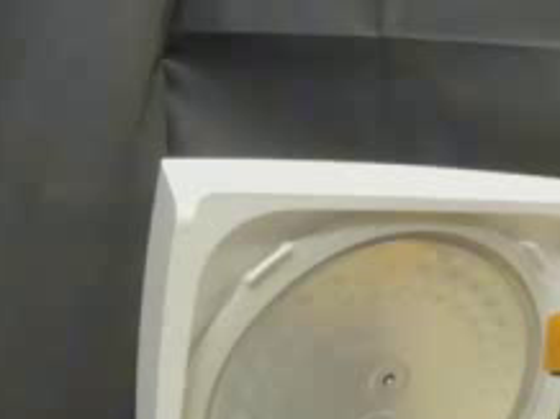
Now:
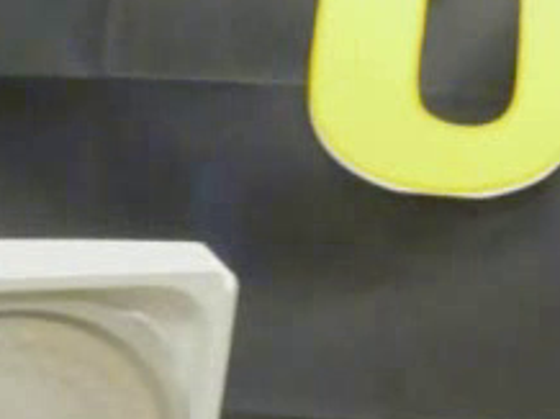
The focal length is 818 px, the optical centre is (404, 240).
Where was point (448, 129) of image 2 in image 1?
out of view
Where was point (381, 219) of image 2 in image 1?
out of view
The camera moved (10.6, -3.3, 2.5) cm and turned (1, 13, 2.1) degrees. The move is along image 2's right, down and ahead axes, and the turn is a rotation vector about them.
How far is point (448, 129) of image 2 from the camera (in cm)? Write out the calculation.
In image 1: out of view, so can't triangulate
Depth: about 88.6 cm
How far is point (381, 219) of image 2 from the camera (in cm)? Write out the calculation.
In image 1: out of view, so can't triangulate
Depth: about 89.4 cm
